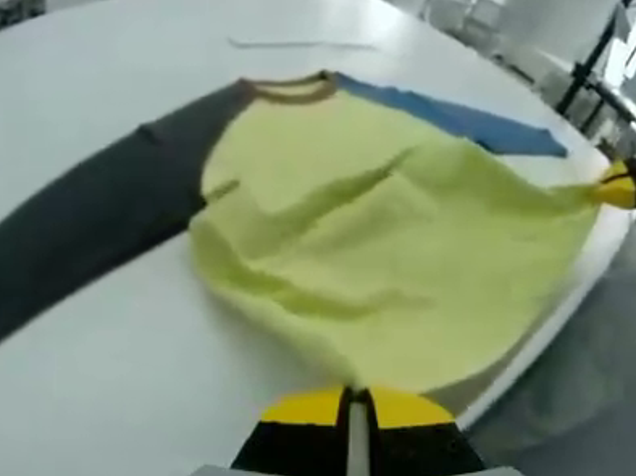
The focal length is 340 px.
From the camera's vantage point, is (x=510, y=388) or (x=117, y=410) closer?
(x=117, y=410)

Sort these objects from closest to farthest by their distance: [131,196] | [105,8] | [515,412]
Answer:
[515,412] < [131,196] < [105,8]

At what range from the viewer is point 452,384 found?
0.593 ft

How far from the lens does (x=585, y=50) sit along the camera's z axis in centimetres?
284.1

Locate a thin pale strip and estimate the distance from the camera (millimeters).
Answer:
[283,45], 512 millimeters

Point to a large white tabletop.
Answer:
(65,381)

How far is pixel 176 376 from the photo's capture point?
0.567ft

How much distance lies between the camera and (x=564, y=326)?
245mm

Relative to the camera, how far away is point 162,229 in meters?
0.234

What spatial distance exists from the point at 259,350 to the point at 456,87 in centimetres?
57.8

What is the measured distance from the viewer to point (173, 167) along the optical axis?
10.89 inches

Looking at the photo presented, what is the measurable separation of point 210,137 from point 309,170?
10.4 centimetres

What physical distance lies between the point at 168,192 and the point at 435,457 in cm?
25.7

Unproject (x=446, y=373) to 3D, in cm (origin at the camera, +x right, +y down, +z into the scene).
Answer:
(7.2, 7.8, 17.6)

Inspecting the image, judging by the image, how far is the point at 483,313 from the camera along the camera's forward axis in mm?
213

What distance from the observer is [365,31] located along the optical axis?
676 mm

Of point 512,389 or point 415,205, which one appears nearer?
point 512,389

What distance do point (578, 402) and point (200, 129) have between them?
0.427m

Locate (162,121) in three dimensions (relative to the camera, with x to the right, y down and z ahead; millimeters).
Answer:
(-164, -120, 316)
